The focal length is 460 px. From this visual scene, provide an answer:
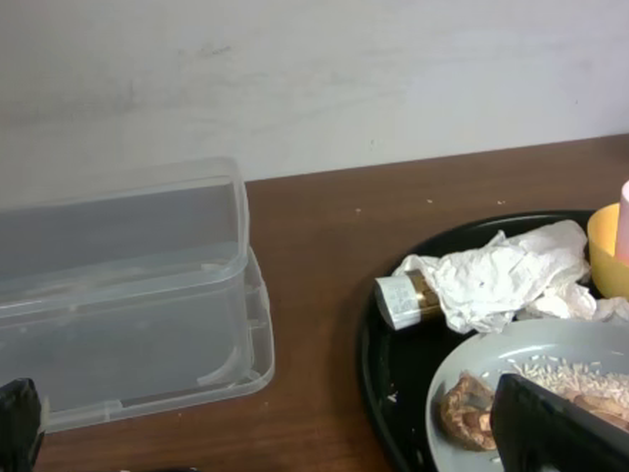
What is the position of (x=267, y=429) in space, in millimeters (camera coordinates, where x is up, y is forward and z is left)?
(-122, 287, 30)

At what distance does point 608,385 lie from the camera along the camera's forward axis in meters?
0.290

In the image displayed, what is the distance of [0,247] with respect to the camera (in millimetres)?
408

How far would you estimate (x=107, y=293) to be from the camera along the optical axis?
244mm

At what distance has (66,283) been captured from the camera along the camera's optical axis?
431 mm

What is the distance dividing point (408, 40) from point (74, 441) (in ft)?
1.732

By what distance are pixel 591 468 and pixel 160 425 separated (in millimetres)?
277

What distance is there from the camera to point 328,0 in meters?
0.526

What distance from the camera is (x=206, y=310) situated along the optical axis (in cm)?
26.5

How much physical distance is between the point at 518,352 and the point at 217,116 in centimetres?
42.8

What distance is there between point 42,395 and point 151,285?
0.394ft

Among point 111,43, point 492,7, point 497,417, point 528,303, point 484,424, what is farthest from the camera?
point 492,7

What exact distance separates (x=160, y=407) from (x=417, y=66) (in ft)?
1.575

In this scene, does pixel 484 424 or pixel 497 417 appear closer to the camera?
pixel 497 417

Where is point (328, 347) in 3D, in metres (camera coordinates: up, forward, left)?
(-0.083, 0.347, -0.010)

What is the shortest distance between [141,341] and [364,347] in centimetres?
15.1

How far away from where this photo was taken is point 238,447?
27.7 cm

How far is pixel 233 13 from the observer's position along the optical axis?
51.8 centimetres

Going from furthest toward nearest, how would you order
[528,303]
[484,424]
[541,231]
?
1. [541,231]
2. [528,303]
3. [484,424]

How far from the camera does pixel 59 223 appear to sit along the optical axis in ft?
1.337

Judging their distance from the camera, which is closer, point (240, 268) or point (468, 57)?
point (240, 268)

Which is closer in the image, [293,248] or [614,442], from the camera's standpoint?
[614,442]

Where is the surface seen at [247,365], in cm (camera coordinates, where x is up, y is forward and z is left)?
(-8.8, 31.2, 4.6)
